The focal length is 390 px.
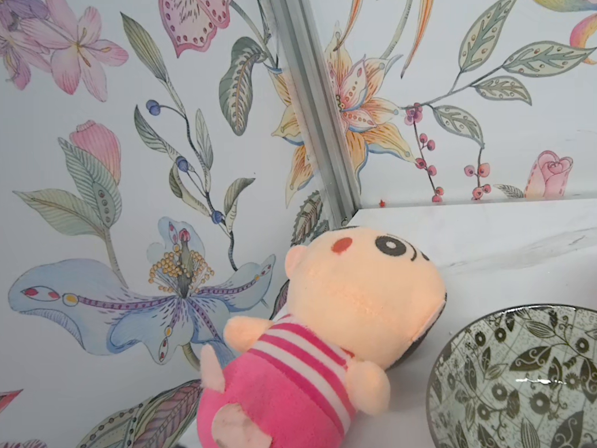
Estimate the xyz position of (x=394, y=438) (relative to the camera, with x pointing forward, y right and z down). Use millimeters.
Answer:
(226, 59, 124)

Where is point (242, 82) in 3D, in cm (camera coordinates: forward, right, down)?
(44.6, -5.4, -13.9)

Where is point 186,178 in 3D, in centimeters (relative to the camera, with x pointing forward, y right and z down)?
(39.0, -9.7, -3.7)

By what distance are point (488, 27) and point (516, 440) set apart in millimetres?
391

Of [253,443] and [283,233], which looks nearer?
[253,443]

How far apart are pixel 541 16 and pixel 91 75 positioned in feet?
1.349

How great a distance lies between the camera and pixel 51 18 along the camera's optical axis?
1.018ft

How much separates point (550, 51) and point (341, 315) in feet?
1.187

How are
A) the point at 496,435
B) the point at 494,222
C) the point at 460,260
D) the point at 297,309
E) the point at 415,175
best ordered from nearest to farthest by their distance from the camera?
the point at 496,435 < the point at 297,309 < the point at 460,260 < the point at 494,222 < the point at 415,175

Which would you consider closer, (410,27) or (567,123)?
(567,123)

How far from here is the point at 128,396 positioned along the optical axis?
13.32 inches

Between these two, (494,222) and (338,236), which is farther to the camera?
(494,222)

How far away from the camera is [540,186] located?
1.430 feet

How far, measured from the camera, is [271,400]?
0.204 metres

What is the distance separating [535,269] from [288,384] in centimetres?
23.4

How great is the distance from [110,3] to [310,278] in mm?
251

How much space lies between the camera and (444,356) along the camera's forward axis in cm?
19.2

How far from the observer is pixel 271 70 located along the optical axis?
19.07 inches

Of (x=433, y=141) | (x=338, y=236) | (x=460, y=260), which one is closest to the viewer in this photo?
(x=338, y=236)

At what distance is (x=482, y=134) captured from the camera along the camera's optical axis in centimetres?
45.0

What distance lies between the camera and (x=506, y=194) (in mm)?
462

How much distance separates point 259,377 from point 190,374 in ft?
0.626

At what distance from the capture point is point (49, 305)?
0.301 meters
